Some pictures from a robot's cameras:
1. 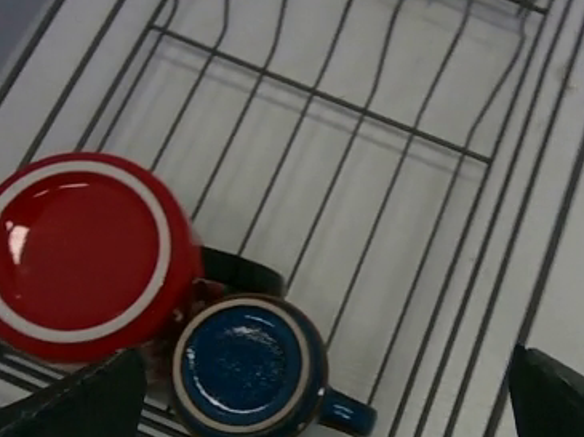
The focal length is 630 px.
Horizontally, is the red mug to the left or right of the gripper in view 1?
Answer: left
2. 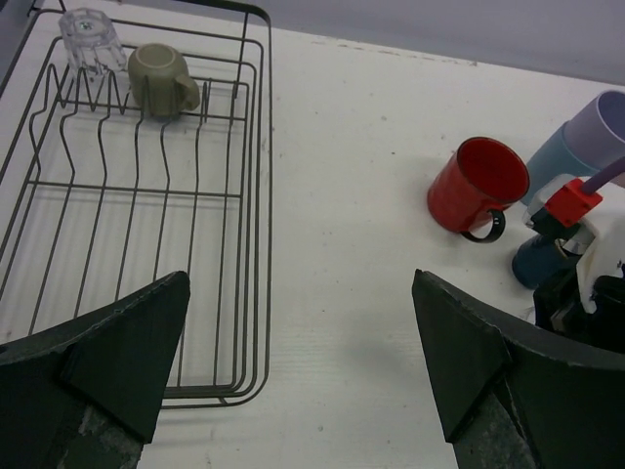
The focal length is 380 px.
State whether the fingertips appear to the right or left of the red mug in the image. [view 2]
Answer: left
